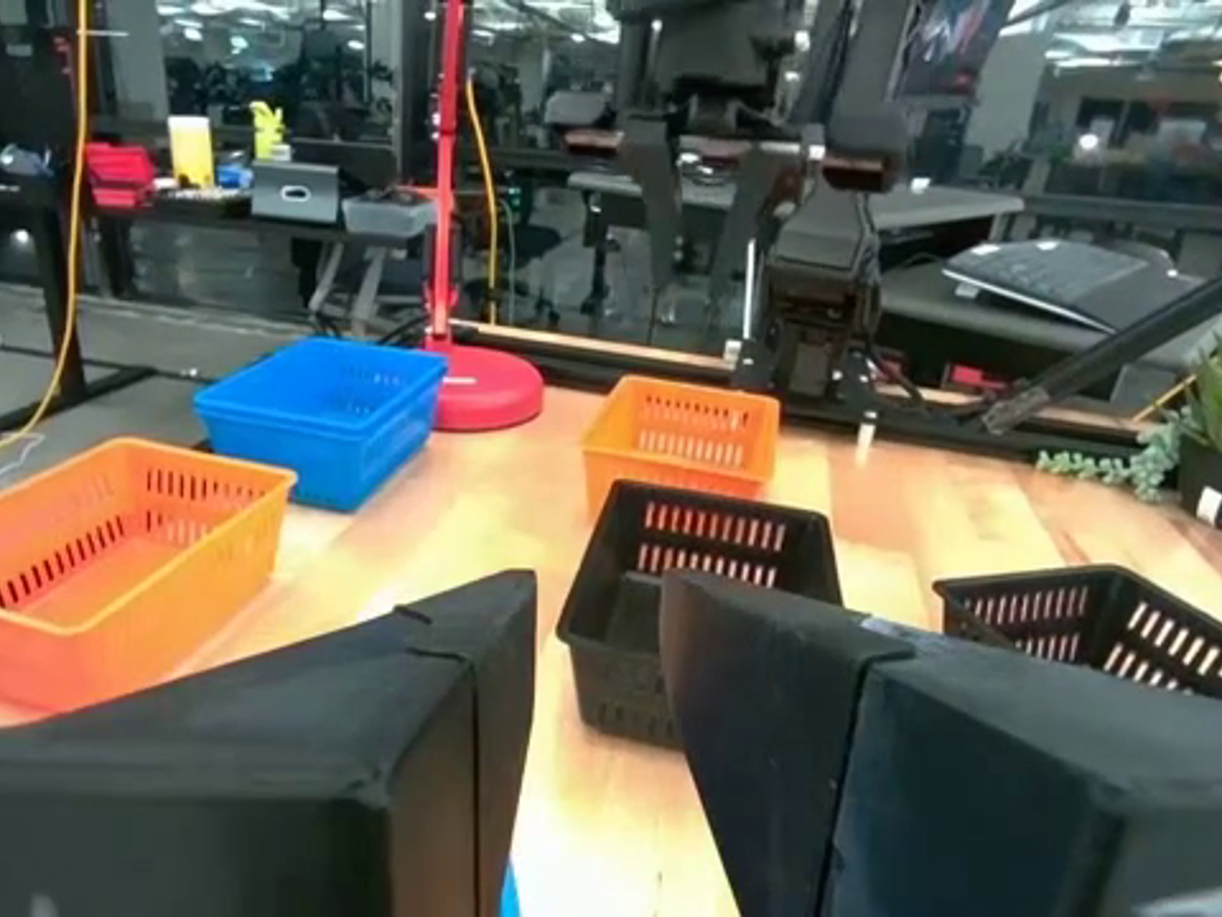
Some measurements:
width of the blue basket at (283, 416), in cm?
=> 15.5
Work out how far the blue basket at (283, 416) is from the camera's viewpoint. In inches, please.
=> 18.9
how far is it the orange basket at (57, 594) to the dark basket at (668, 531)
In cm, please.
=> 31.8
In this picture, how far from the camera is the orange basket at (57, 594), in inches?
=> 16.4
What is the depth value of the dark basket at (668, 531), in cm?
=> 44.6
